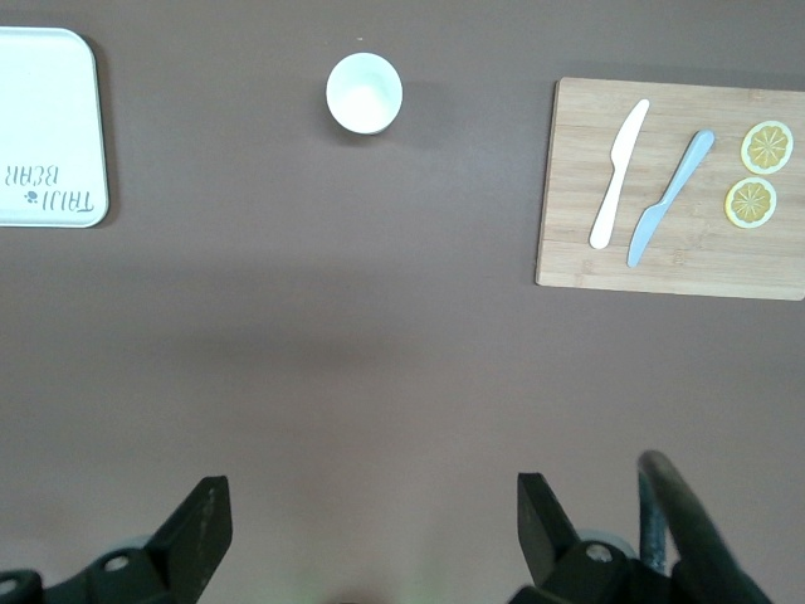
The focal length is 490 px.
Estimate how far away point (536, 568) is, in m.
0.129
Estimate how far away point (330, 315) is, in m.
0.612
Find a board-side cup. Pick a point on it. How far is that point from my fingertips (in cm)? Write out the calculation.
Where the fingertips would meet: pixel (373, 481), depth: about 16.4 cm
Board-side cup: pixel (366, 92), depth: about 52.8 cm
Forward = object depth - fingertip depth = 52.8 - 16.4 = 36.4 cm
Right of the fingertips: about -3.1 cm
Down from the fingertips: about -29.0 cm
Straight-line distance = sqrt(forward^2 + right^2 + down^2) = sqrt(36.4^2 + (-3.1)^2 + (-29.0)^2) = 46.6 cm
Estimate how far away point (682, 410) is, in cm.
63.2
